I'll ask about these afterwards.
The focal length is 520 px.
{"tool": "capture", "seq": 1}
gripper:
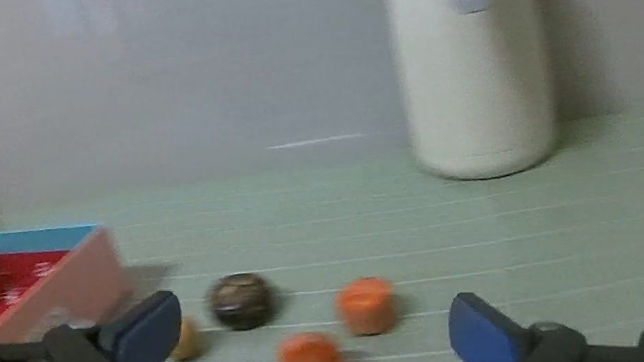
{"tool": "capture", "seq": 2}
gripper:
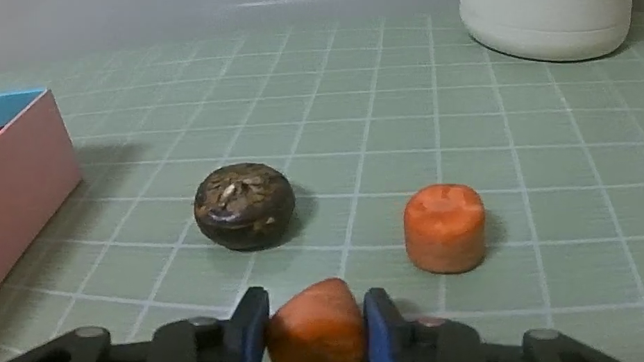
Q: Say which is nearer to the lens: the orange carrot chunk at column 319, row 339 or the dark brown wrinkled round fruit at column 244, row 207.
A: the orange carrot chunk
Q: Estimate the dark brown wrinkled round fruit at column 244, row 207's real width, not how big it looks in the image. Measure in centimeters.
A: 4.2 cm
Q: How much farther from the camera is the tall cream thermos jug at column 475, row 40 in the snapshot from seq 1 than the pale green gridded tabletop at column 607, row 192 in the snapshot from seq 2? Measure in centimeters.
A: 16.6 cm
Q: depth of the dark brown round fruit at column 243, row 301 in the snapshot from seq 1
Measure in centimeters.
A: 30.0 cm
